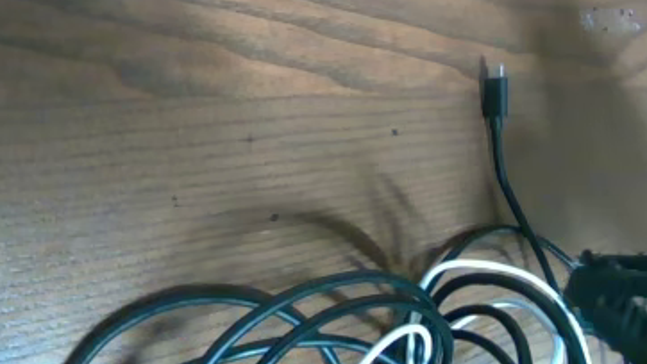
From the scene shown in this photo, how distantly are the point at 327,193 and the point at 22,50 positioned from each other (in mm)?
125

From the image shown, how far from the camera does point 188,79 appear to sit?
206 millimetres

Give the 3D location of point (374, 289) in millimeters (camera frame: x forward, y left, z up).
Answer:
(253, -22, -47)

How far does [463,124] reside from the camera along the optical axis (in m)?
0.300

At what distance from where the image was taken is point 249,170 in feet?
0.718

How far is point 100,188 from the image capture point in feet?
0.602

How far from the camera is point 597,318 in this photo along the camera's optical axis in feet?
0.757

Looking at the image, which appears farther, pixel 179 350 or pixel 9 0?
pixel 179 350

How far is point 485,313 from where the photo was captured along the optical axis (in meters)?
0.285

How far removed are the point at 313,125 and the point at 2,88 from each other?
11.6 cm

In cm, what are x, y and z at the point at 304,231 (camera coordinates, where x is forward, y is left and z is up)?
(23.3, 0.8, -2.0)

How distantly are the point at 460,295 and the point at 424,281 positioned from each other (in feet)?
0.108

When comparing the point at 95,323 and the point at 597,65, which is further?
the point at 597,65

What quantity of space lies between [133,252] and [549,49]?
279mm

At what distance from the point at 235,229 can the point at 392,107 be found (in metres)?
0.099

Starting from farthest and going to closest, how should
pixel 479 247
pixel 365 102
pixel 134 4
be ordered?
pixel 479 247 → pixel 365 102 → pixel 134 4

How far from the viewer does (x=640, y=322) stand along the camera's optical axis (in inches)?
8.74

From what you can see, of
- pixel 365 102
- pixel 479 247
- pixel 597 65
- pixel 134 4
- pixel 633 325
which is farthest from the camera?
pixel 597 65

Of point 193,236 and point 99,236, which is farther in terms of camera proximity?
point 193,236

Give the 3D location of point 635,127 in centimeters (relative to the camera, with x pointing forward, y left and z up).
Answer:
(42.1, -22.0, 3.8)

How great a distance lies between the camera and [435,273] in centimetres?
27.3

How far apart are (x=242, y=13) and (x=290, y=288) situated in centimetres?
10.5

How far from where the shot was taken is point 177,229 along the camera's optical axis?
0.199 m
